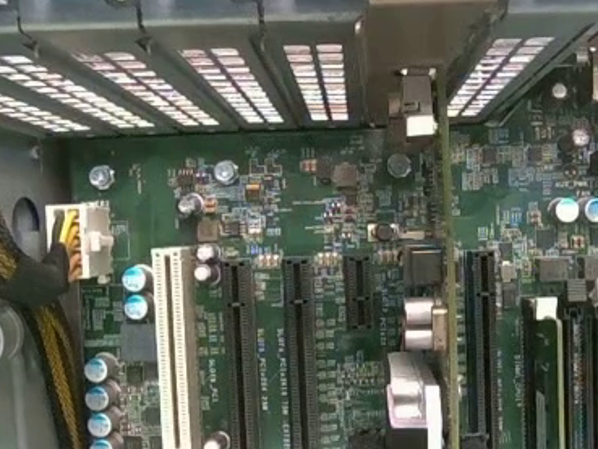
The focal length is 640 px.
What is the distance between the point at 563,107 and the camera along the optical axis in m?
0.209

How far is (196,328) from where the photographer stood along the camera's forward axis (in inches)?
8.61

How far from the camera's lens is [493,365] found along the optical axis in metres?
0.208

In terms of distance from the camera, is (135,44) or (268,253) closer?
(135,44)

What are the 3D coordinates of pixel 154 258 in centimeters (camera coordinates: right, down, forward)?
(-4.5, 1.1, 20.9)

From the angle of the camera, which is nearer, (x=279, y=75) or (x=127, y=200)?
(x=279, y=75)

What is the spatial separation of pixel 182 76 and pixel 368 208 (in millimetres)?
90

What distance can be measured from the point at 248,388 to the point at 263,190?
6.7 cm

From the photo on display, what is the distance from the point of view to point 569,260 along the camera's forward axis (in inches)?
8.20

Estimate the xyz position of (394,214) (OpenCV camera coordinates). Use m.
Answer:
(0.033, -0.003, 0.216)

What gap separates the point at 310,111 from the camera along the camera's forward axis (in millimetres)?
189

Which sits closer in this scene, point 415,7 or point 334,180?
point 415,7

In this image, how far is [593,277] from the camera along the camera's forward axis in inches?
8.05

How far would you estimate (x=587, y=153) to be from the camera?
20.9cm

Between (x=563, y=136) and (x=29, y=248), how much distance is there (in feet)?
0.578

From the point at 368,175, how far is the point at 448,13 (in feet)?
0.366

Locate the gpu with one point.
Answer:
(414, 433)

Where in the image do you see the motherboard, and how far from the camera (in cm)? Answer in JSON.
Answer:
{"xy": [316, 188], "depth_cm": 21.8}

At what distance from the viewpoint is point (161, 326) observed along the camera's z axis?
210mm
